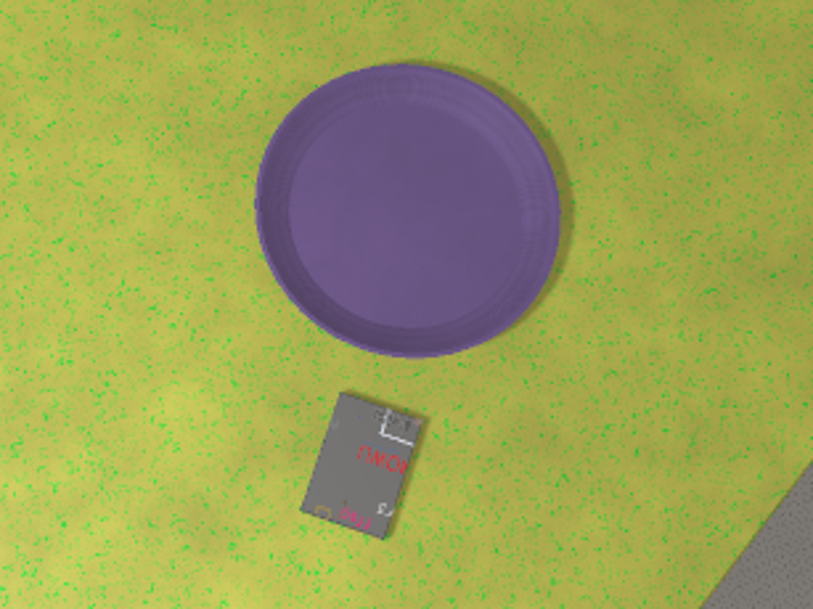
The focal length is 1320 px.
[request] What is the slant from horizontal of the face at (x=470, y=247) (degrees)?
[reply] 0 deg
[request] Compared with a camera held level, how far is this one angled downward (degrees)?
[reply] 72 deg
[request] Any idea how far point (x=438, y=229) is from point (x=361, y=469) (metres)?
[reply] 0.14 m
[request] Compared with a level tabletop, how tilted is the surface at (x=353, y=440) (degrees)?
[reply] 0 deg
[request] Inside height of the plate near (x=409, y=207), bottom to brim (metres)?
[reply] 0.01 m
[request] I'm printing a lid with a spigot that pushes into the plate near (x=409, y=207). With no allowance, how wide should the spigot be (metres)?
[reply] 0.15 m
